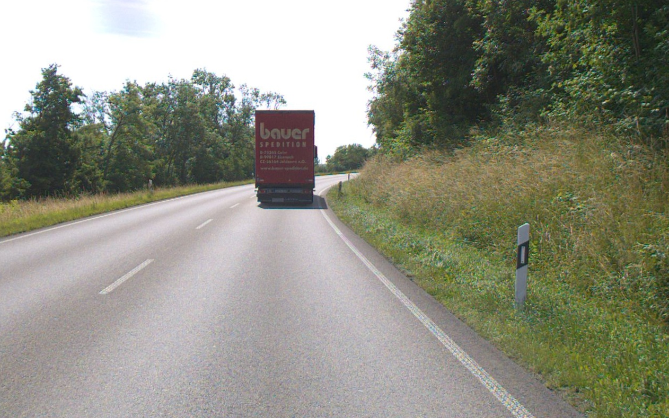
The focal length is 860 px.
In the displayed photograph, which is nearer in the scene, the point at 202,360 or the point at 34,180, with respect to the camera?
the point at 202,360

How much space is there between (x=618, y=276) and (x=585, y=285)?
810 mm

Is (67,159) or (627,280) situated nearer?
(627,280)

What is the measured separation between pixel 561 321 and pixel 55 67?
71763 mm

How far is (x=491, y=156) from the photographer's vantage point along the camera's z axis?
21506mm

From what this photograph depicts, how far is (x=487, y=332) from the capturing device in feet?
27.6

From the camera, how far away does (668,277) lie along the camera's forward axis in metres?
9.86

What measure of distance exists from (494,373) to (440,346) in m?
1.06

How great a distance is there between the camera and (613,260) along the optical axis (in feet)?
37.3

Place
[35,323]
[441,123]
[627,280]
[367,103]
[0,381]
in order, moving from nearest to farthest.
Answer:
[0,381] < [35,323] < [627,280] < [441,123] < [367,103]

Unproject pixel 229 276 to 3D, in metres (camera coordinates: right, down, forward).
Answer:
(-1.52, 0.94, 12.37)

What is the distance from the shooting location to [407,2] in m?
37.3

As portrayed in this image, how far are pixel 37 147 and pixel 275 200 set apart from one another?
4049 centimetres

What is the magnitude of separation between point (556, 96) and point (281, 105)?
14.7 meters

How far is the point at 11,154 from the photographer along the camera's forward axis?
6933 centimetres

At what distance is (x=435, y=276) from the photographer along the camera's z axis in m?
12.7

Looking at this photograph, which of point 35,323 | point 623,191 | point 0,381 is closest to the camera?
point 0,381

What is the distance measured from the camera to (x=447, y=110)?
3689cm

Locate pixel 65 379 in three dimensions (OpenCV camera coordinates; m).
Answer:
(-1.97, 1.19, 6.24)

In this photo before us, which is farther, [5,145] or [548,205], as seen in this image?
[5,145]

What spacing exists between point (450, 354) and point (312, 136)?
93.5 feet

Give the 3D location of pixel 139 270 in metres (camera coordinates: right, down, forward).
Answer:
(-2.98, 0.91, 13.01)

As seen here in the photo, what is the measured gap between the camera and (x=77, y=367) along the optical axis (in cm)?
658
